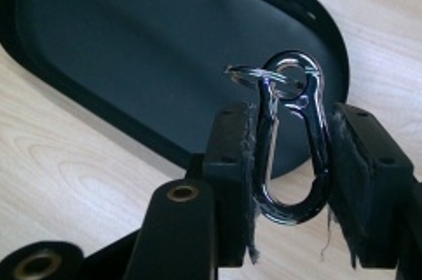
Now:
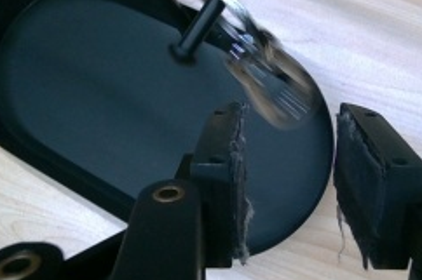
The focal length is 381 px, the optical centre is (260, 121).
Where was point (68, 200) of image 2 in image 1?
[85, 128]
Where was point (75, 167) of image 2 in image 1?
[94, 96]
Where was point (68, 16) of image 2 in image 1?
out of view
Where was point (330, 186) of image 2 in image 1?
hidden
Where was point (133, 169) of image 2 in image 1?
[150, 101]
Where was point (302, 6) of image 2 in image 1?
out of view
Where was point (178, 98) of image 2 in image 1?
[198, 36]
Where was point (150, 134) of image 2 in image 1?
[169, 69]
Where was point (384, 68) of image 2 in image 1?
[400, 18]
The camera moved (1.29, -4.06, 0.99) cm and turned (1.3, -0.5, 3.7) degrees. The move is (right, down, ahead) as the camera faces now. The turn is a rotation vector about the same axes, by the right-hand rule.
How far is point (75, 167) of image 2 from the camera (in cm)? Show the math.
Match in image 1: (94, 96)
Lens distortion: small
With the camera's turn undone = (94, 96) rotated by (-1.3, 0.5, -3.7) degrees = (97, 115)
Disparity in y = 115 − 167 = -52 px
Pixels from centre = 115 − 121 = -6 px
Depth = (focal length × move down − pixels from centre × move ahead) ÷ disparity = (381 × (-4.06) − (-6) × 0.99) ÷ (-52) = (-1546.86 − (-5.94)) ÷ (-52) = -1540.92 ÷ (-52) = 29.6 cm
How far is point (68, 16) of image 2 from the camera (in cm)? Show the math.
Match in image 1: out of view, so can't triangulate
Depth by eye ≈ 32.0 cm
